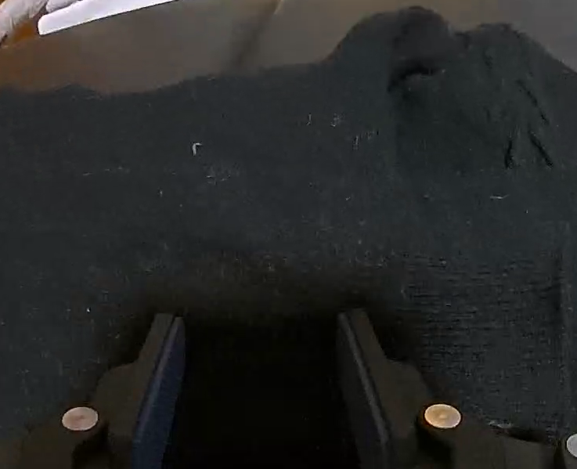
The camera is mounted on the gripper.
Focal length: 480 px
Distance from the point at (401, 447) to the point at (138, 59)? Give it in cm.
30.0cm
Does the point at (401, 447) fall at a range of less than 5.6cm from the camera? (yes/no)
no
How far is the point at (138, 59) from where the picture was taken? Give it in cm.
30.2cm
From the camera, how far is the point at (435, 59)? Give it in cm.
18.0cm
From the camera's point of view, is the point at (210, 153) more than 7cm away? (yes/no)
yes
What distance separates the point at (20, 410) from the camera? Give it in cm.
13.3cm
